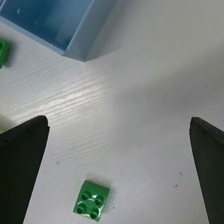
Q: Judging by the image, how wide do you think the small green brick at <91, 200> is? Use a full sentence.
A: A grasp on the small green brick at <91, 200> requires a jaw opening of about 3.2 cm.
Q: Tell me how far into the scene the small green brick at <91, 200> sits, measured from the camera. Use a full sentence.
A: From the viewpoint of this photo, the small green brick at <91, 200> is 27.5 cm away.
